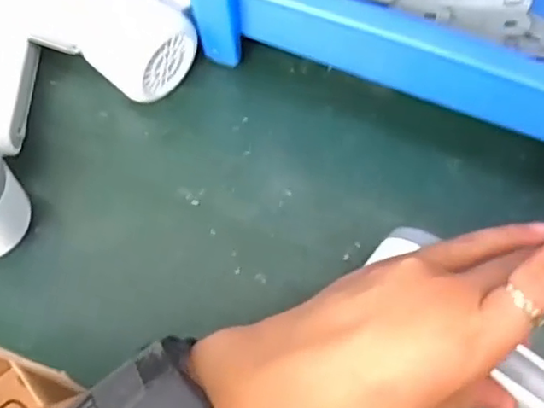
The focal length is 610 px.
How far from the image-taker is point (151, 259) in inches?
14.48

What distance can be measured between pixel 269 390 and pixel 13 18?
0.290 meters

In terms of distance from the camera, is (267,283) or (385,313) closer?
(385,313)

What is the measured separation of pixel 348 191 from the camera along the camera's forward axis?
381 mm

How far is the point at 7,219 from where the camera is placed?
34.1cm

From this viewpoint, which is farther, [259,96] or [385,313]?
[259,96]

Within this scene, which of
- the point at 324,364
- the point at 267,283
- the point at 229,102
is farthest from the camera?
the point at 229,102

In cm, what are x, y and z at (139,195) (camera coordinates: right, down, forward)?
(-8.3, -0.5, 38.1)

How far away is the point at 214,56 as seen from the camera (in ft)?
1.325

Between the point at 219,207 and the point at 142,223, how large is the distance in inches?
1.93

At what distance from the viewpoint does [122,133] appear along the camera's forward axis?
396 millimetres

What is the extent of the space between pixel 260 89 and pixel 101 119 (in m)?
0.105

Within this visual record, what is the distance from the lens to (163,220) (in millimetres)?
375

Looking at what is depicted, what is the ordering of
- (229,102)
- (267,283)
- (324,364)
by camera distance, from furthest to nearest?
1. (229,102)
2. (267,283)
3. (324,364)

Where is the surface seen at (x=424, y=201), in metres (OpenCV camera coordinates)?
(0.094, -0.001, 0.382)

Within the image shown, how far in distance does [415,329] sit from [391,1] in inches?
8.12

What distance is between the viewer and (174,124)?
402mm

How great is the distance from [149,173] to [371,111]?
0.484 feet

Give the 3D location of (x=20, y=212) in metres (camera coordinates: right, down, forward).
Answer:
(-0.148, 0.006, 0.355)

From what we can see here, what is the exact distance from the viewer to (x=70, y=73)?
40.7 cm

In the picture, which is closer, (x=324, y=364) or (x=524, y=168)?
(x=324, y=364)

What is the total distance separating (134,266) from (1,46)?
16.3cm

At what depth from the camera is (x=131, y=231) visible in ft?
1.223
